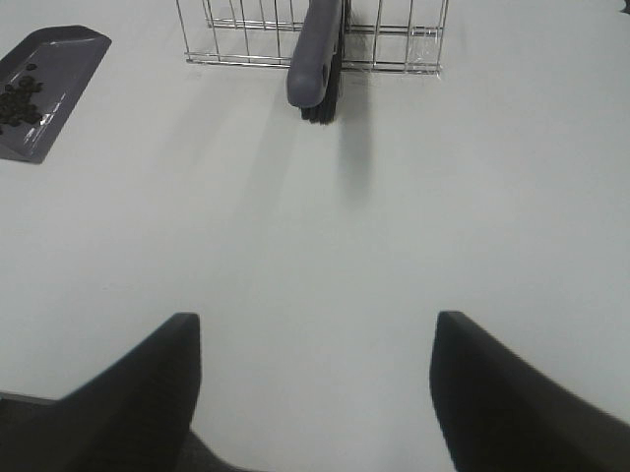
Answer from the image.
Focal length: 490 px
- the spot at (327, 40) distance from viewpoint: 380 millimeters
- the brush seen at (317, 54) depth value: 362 millimeters
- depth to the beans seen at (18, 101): 551 millimeters
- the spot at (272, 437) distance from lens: 328 millimeters
